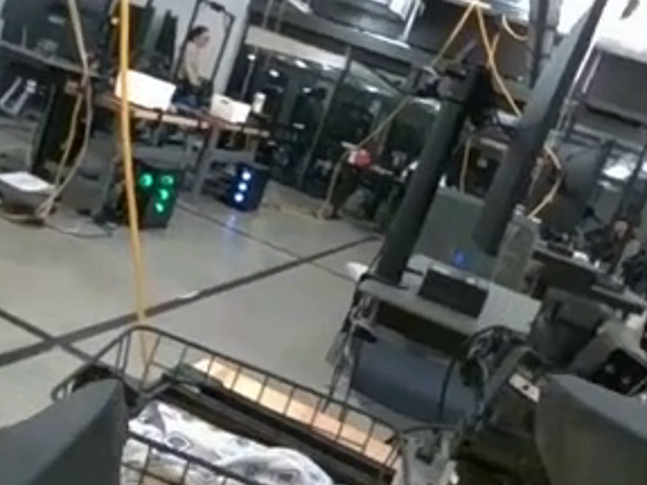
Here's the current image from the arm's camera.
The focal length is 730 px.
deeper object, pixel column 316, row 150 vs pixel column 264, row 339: pixel column 316, row 150
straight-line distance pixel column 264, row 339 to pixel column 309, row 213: 2.65 meters
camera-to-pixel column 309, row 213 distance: 6.20 meters
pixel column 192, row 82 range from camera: 5.51 meters
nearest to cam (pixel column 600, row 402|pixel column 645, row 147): pixel column 600, row 402
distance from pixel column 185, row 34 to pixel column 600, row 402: 5.86 meters
